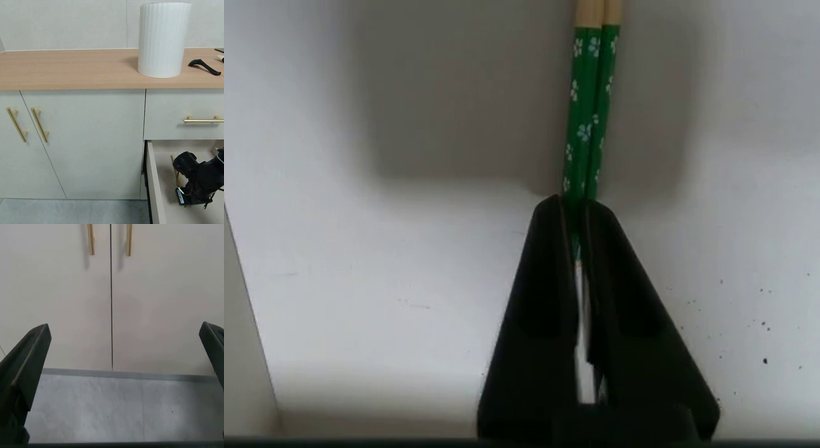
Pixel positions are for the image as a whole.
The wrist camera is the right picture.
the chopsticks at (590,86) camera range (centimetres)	12.3
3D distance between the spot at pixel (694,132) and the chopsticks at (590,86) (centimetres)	4.2
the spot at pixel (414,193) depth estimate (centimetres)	15.1
